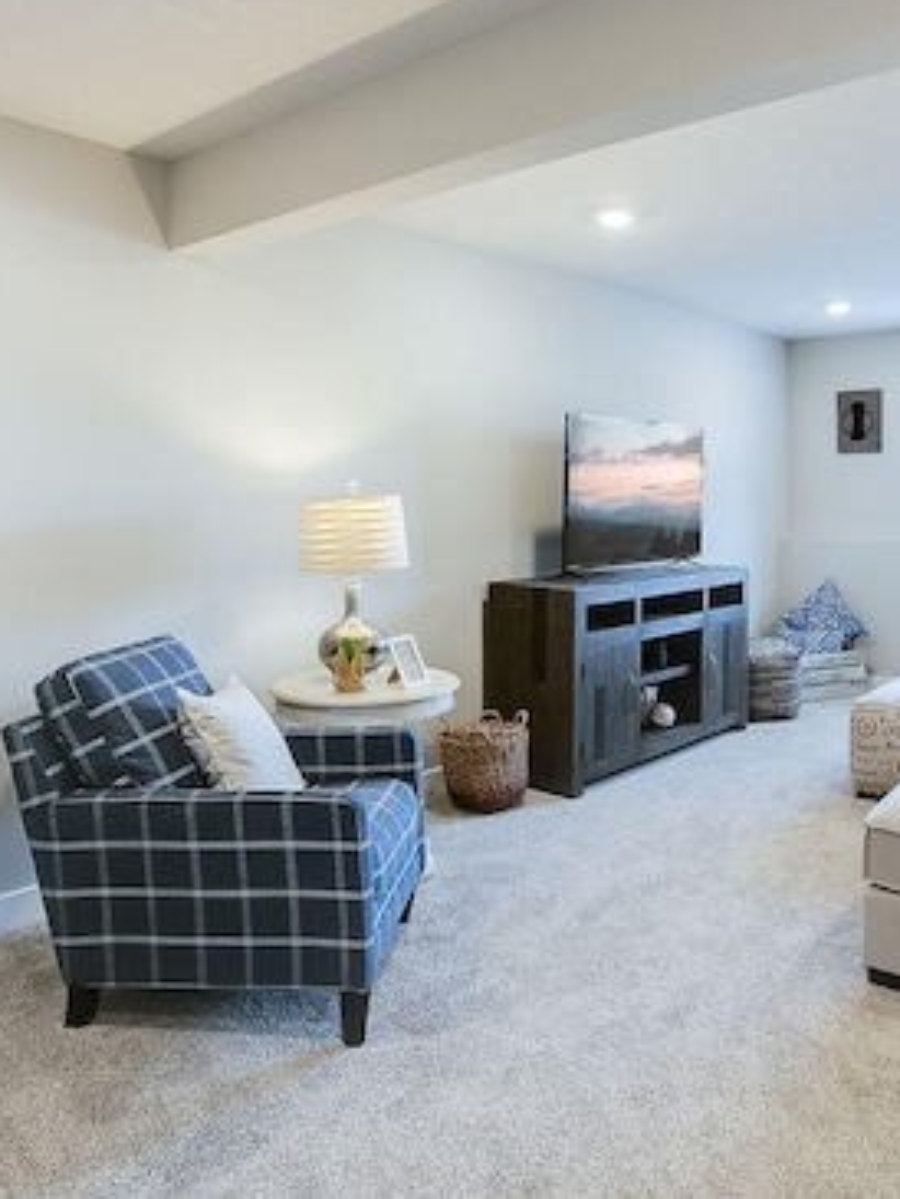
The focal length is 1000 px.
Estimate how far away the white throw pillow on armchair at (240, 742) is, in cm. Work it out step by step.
Edges: (229, 678), (282, 792)
Real size ≈ 31.2 cm
Size in pixels = √((282 − 229)² + (792 − 678)²) = 126 px
Depth = focal length × real size ÷ size in pixels = 1000 × 31.2 ÷ 126 = 247.6 cm
